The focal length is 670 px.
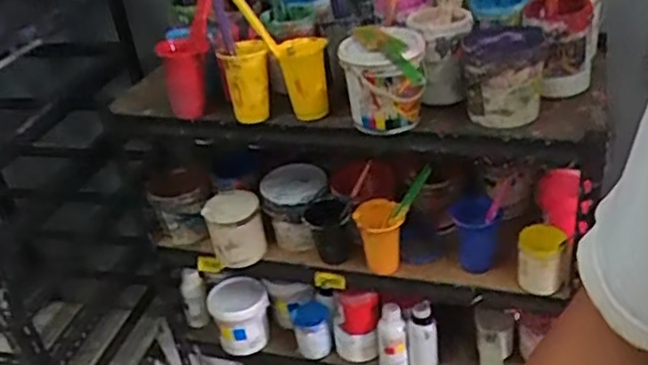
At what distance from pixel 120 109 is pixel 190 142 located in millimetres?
144

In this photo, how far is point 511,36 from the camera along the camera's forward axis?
0.927 metres

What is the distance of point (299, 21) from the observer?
987mm

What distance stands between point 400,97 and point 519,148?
173 millimetres

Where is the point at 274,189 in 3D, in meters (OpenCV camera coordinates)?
(-0.084, 0.011, 1.150)

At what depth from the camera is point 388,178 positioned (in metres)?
1.089

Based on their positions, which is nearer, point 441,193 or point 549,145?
point 549,145

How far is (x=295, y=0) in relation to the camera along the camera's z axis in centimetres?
102.6

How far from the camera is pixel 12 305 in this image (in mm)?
1188

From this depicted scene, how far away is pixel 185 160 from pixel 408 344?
527 mm

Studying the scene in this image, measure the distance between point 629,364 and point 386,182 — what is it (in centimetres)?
70.1

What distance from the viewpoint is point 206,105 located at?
1174 millimetres

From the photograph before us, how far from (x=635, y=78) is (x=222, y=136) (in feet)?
2.204

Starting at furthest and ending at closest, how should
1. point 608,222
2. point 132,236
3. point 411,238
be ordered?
point 132,236 > point 411,238 > point 608,222

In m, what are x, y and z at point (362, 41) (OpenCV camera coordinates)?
(0.053, -0.193, 0.921)

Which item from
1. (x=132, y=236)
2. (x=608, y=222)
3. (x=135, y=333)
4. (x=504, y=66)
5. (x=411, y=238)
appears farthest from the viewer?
(x=132, y=236)

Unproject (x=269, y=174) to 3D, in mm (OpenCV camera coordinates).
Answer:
(-93, -13, 1148)

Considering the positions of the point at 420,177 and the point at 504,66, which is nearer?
the point at 504,66

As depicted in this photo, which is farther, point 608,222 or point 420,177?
point 420,177

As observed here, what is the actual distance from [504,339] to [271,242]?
0.454 metres

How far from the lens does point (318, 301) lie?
4.362 feet

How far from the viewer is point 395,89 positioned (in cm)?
89.5

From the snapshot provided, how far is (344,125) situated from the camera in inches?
39.82
